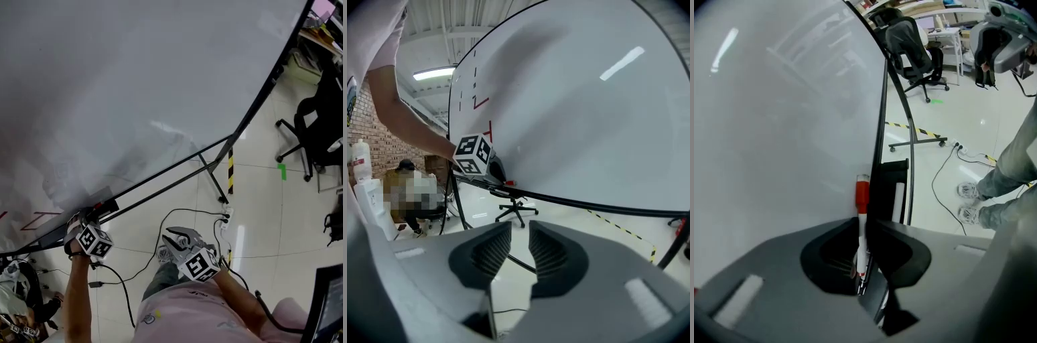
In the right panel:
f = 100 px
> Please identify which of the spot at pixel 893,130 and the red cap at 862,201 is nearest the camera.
red cap at 862,201
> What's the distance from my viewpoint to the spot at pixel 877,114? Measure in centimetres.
17.1
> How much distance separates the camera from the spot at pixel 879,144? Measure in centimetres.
16.1
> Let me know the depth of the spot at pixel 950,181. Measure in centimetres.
75.2
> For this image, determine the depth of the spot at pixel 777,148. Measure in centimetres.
4.7
